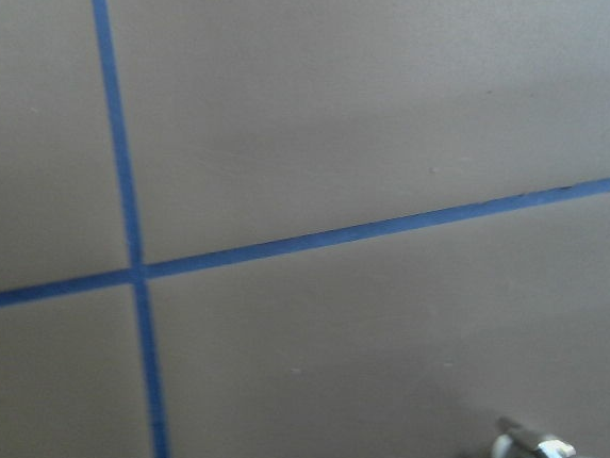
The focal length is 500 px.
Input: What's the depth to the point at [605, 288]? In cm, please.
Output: 34
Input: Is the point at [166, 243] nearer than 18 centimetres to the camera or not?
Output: Nope.
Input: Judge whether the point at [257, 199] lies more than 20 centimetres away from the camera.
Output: Yep.
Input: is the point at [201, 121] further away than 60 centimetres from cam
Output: Nope.
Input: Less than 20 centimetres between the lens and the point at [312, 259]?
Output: Nope.
